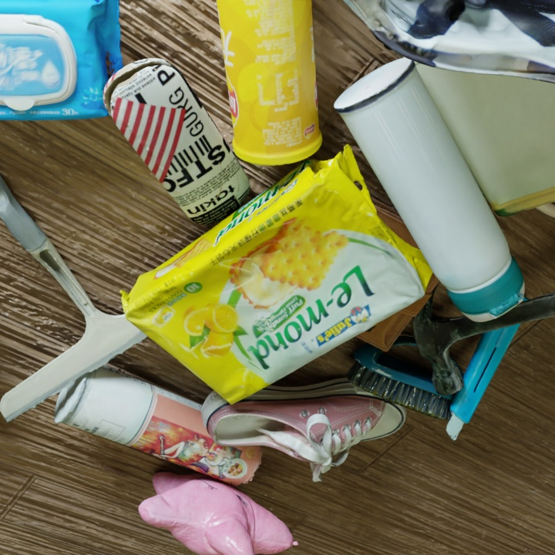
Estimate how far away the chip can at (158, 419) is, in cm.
74.5
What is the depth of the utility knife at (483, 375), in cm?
72.9
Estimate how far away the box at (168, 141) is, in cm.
55.3
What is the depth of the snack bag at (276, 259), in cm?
61.7
